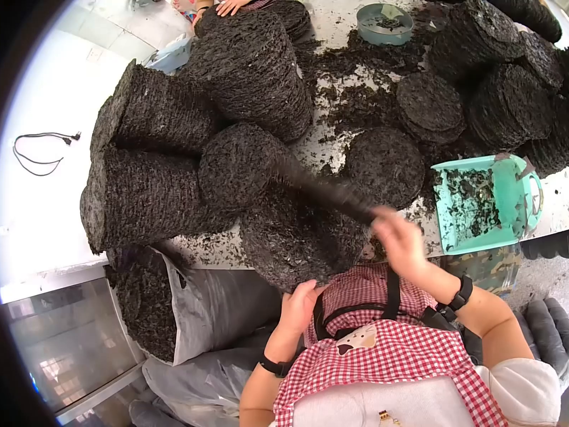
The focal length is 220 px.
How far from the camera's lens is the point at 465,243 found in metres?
0.457

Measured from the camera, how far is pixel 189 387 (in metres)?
0.570

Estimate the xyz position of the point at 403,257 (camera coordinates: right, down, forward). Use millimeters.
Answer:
(169, 64, 275)

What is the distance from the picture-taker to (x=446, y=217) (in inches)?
18.64

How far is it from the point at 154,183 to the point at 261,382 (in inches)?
16.56

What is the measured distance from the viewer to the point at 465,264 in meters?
0.586

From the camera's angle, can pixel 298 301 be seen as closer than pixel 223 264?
Yes

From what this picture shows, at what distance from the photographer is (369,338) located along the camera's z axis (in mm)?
259

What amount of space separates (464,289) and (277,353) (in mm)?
326

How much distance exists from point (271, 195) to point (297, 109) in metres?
0.247

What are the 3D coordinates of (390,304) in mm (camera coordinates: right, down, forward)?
(197, 176, 354)

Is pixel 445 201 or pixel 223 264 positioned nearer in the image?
pixel 445 201

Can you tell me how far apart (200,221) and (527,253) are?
70.85 inches

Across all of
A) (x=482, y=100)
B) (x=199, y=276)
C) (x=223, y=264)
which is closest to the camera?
(x=482, y=100)

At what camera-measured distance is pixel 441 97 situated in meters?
0.421

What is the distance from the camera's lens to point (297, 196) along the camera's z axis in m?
0.420

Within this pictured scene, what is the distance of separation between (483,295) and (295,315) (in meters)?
0.316

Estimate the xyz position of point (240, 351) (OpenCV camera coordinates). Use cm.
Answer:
(-19.8, 52.9, 71.9)

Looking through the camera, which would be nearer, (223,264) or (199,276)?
(223,264)

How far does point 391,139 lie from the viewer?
486 mm

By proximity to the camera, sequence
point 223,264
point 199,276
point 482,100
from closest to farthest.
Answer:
point 482,100
point 223,264
point 199,276

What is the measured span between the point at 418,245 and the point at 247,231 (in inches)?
10.56

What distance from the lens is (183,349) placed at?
2.072ft
